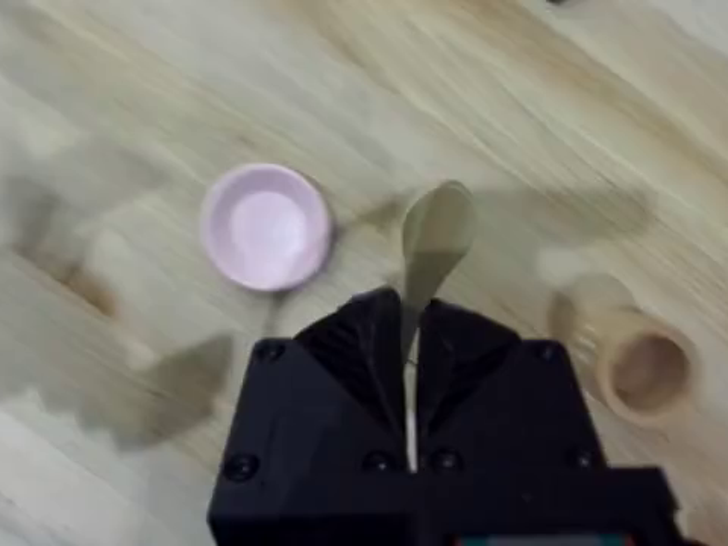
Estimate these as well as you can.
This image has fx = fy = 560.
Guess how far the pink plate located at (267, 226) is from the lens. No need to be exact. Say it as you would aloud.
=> Three hundred fifty-nine millimetres.
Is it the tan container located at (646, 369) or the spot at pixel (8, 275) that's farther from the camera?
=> The spot at pixel (8, 275).
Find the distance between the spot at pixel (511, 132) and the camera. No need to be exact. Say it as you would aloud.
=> Three hundred forty-nine millimetres.
